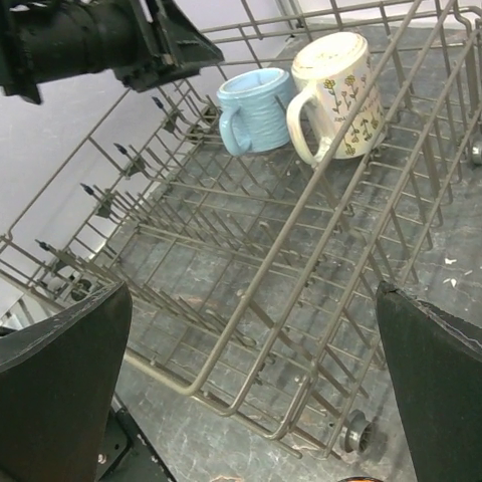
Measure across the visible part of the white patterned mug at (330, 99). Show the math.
Physical span ~ 13.6 cm
Edge pixels: (318, 40), (343, 157)
Span in pixels = sqrt((343 - 318)**2 + (157 - 40)**2) = 120 px
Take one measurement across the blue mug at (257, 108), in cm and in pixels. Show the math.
Physical span ~ 11.2 cm
Edge pixels: (255, 71), (260, 151)
Span in pixels = sqrt((260 - 255)**2 + (151 - 71)**2) = 80 px
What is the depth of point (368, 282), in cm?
47.1
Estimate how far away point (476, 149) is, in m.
0.48
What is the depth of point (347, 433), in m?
0.36
